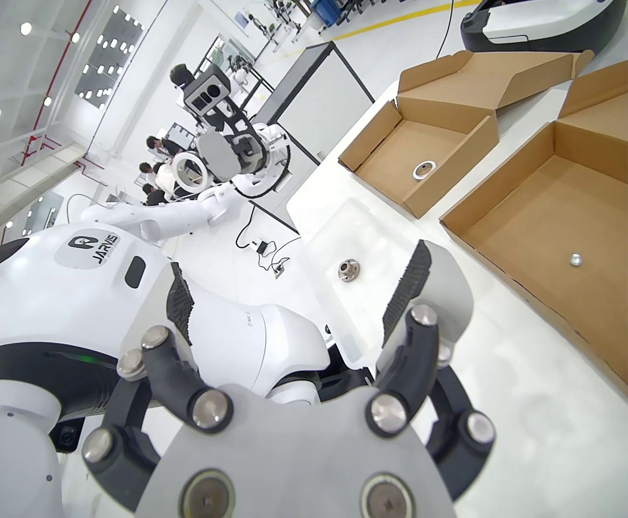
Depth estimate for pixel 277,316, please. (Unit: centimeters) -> ~54.8 centimeters
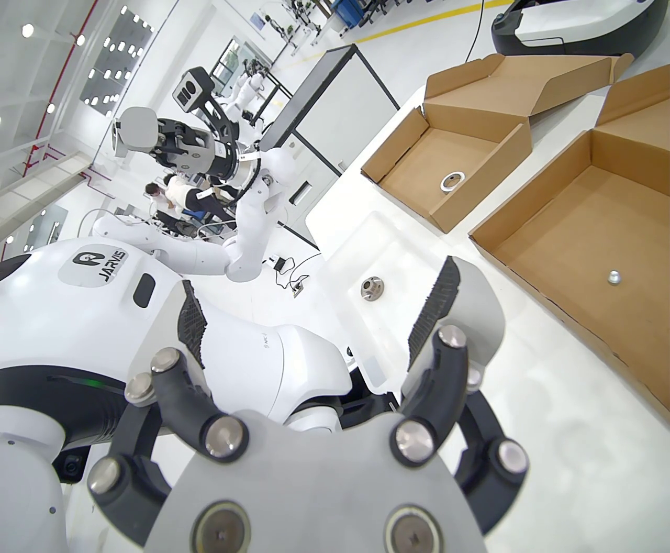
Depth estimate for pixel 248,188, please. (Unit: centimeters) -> ~46.1 centimeters
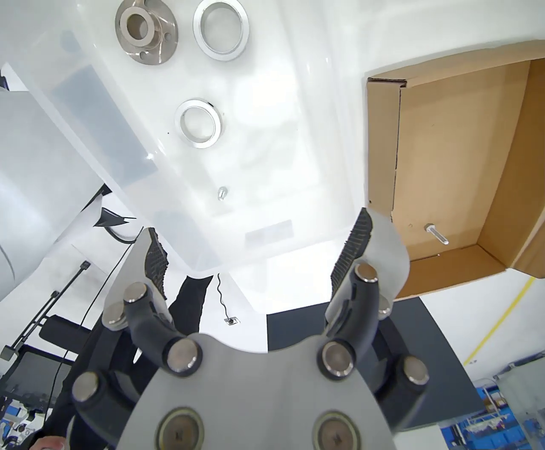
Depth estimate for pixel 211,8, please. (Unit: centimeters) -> ~16.8 centimeters
